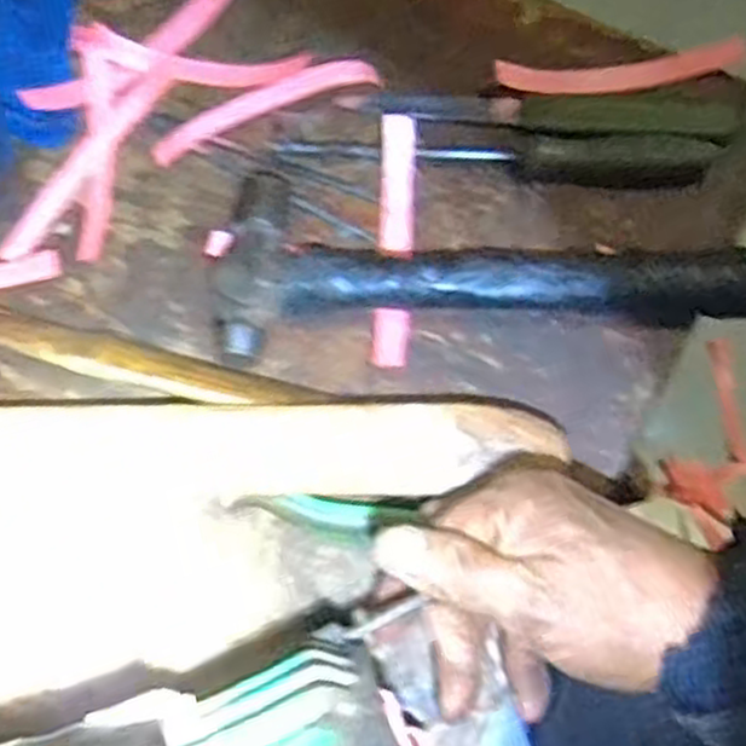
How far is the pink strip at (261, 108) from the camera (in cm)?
55.4
